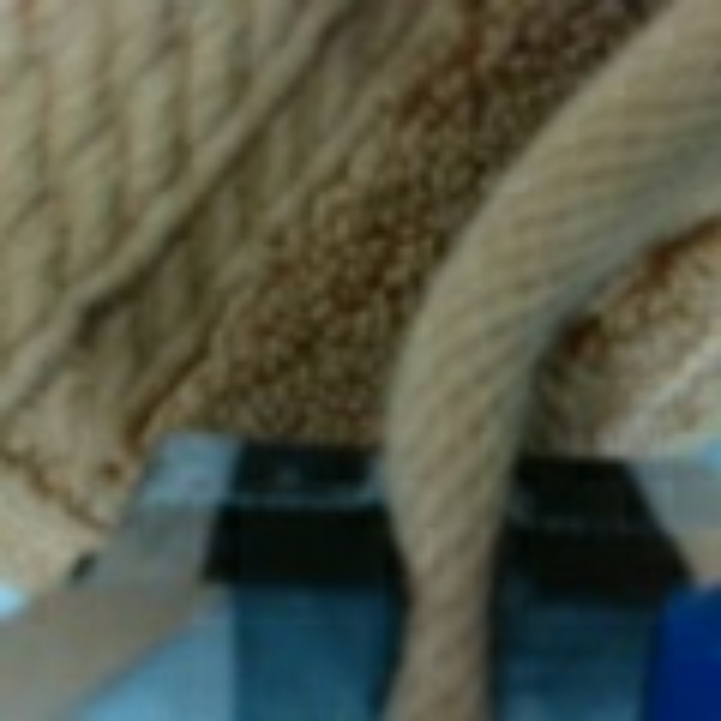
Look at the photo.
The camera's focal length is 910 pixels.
Work out how far pixel (441, 495) is from the camera's viewpoint. Answer: 8.3 cm
